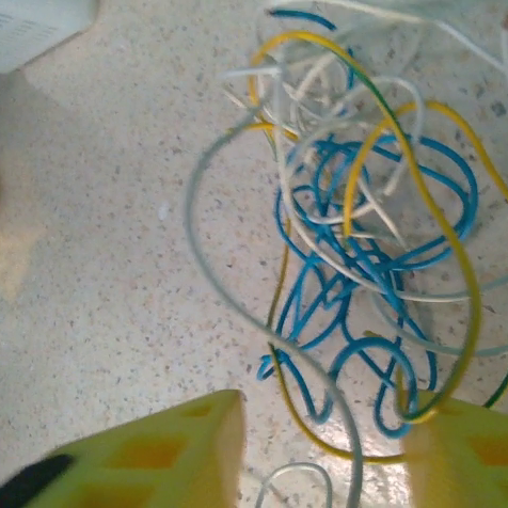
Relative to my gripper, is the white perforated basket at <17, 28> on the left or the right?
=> left
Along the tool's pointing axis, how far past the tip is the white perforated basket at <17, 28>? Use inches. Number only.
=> 10.5
